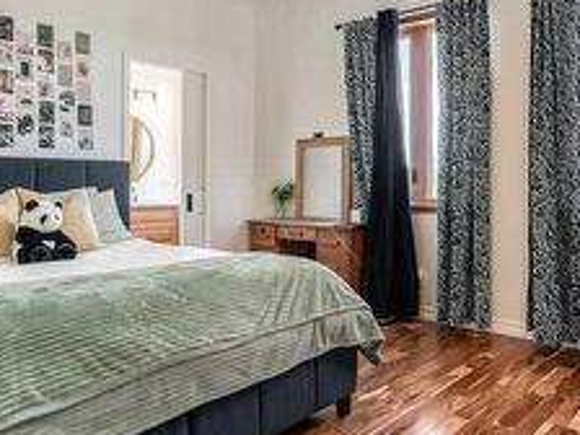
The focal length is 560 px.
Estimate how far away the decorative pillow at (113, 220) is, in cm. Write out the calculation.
Edges: (102, 190), (116, 243)
Physical size ≈ 32.9 cm
Size in the image = √((116 - 102)² + (243 - 190)²) = 55 px
Distance from the camera = focal length · physical size / size in the image = 560 · 32.9 / 55 = 335.0 cm
